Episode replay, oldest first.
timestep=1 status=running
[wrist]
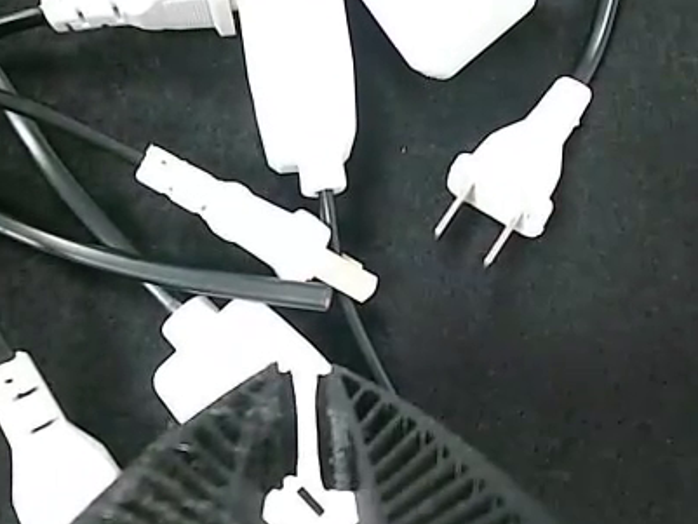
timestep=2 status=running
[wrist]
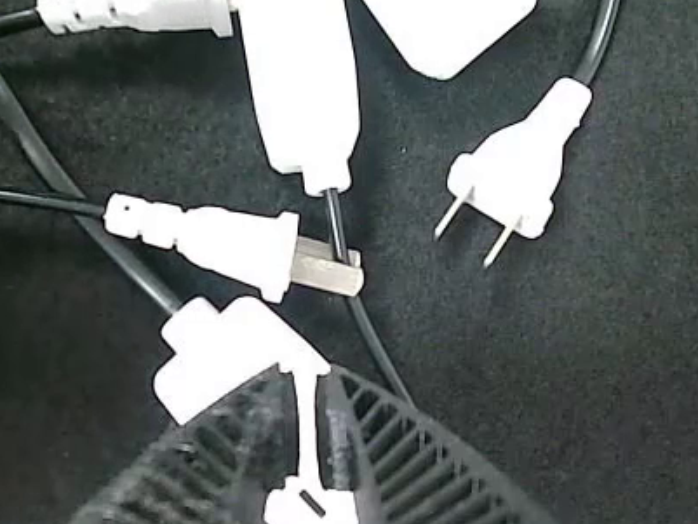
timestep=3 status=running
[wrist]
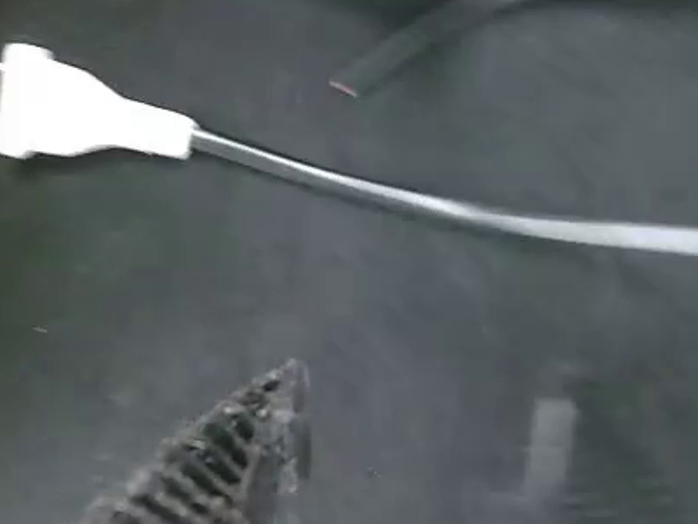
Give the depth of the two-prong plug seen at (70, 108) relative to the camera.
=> 18.5 centimeters
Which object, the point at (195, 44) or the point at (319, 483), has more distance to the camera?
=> the point at (319, 483)
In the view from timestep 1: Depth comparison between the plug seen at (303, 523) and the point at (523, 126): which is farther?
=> the point at (523, 126)
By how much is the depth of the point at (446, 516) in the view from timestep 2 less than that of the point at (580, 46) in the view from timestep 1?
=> 9.6 centimeters
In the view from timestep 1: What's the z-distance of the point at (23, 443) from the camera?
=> 14.9 centimeters
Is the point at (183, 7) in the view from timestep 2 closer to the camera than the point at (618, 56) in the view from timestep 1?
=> yes
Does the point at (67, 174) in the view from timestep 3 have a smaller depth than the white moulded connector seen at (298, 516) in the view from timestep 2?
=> no
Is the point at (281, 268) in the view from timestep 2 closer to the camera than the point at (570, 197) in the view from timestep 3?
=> yes
